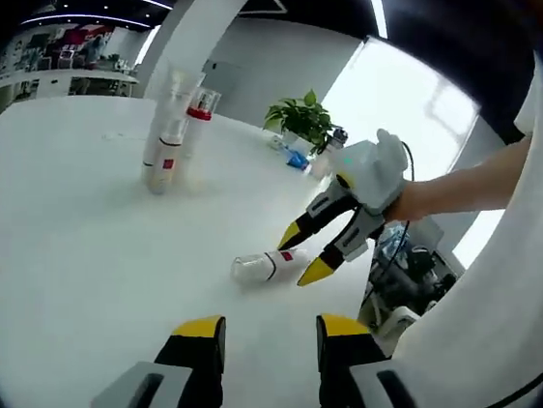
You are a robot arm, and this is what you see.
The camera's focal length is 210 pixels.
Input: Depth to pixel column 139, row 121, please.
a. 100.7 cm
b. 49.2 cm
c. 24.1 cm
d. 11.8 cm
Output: b
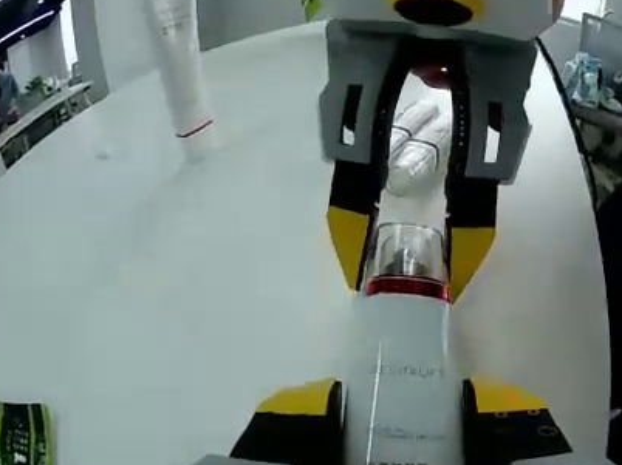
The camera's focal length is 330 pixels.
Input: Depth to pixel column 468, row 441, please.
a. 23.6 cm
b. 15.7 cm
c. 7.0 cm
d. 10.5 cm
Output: c
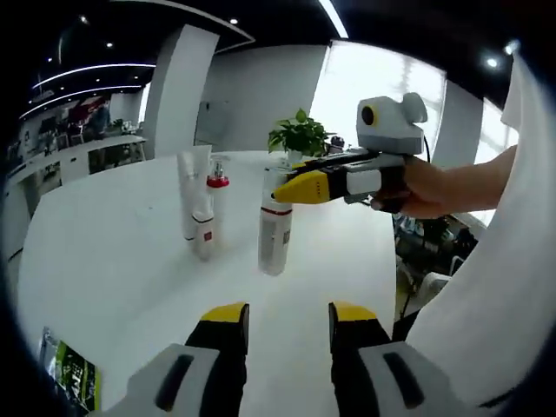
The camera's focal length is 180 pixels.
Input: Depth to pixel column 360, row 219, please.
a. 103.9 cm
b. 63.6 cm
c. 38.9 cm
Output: b
